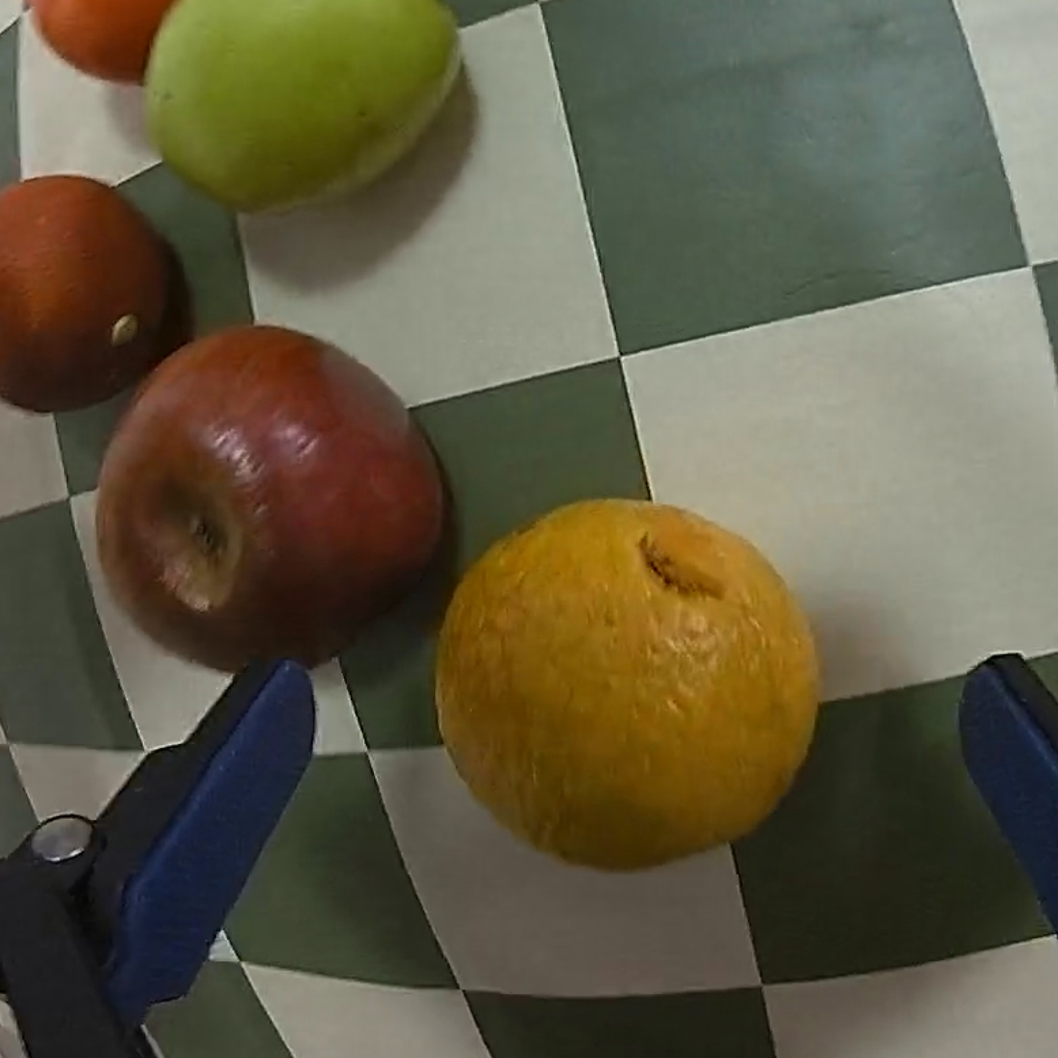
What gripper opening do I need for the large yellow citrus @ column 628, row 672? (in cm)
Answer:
6.1
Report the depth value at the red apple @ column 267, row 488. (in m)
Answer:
0.126
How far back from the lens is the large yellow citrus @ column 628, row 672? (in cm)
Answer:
11.6
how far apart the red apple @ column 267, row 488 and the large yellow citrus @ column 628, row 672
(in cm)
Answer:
6.4
